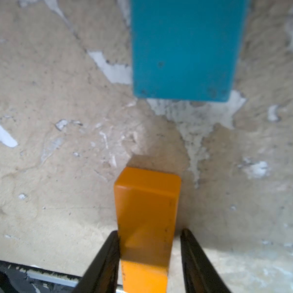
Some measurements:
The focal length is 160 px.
Taking depth into account, the spot at (110, 48) and the tabletop at (18, 190) are 11 centimeters apart.
The depth of the spot at (242, 223) is 8 centimeters.
The camera sees the tabletop at (18, 190) at a depth of 11 centimeters.
The spot at (245, 190) is at a depth of 7 centimeters.
The camera depth at the spot at (234, 164) is 7 centimeters.
From the look of it, the spot at (253, 75) is 6 centimeters from the camera.
The spot at (110, 48) lies at roughly 6 centimeters from the camera.
